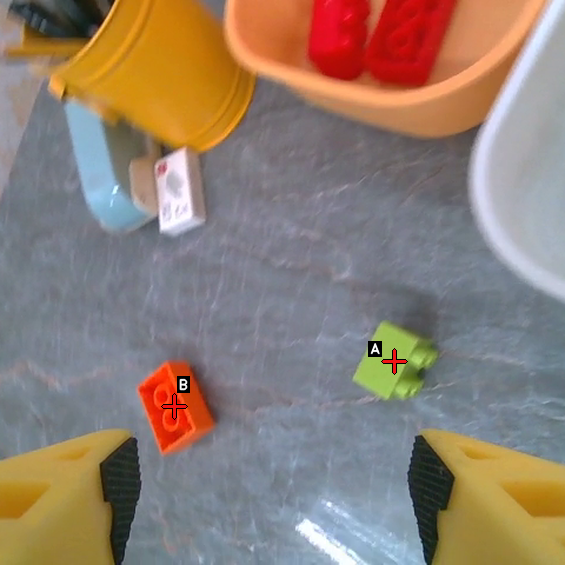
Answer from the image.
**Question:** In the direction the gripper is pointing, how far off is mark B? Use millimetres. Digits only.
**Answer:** 153

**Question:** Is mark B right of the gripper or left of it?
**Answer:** left

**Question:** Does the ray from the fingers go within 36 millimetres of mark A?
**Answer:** no

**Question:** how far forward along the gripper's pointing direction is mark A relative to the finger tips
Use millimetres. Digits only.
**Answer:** 103

